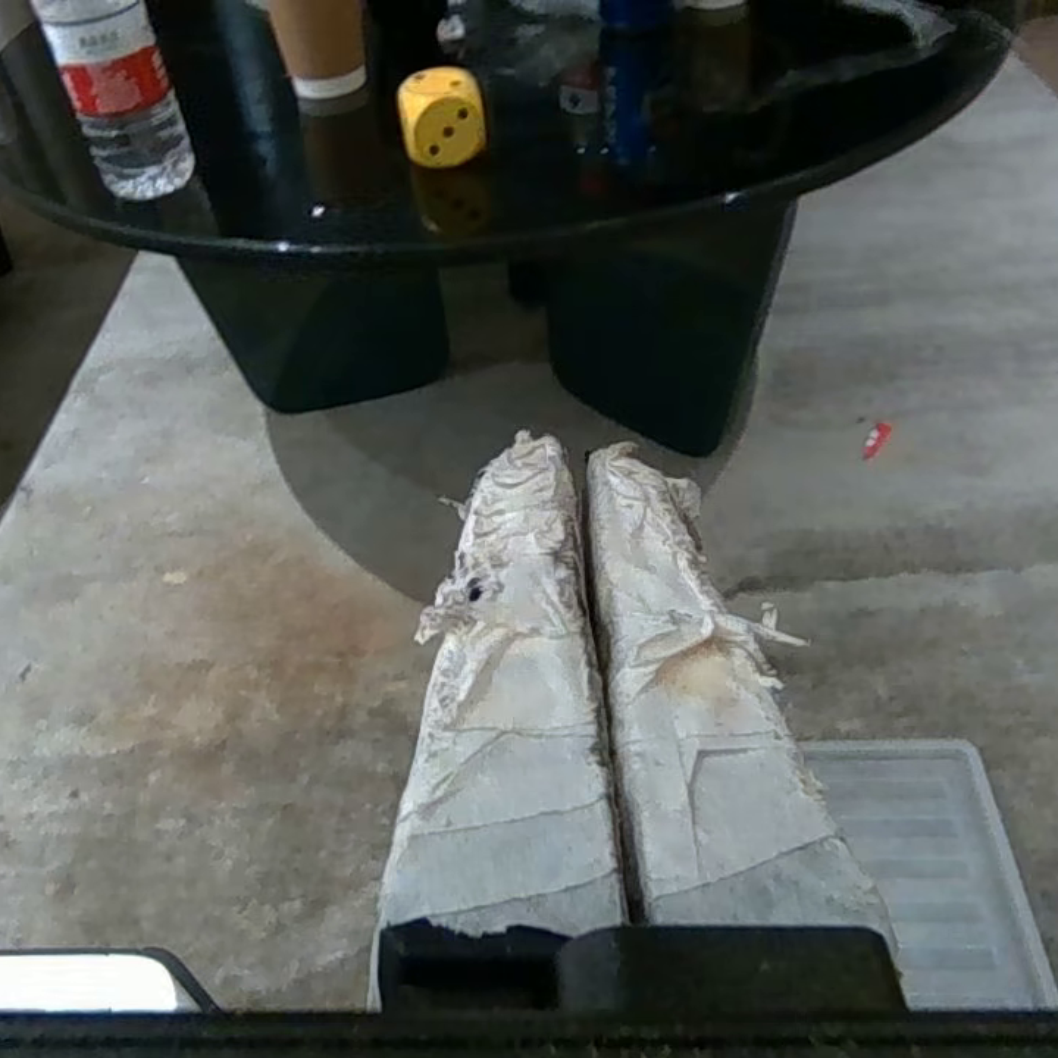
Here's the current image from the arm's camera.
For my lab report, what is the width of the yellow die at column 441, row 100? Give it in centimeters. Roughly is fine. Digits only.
5
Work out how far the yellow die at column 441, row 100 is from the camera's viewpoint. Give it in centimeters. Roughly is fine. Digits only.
61
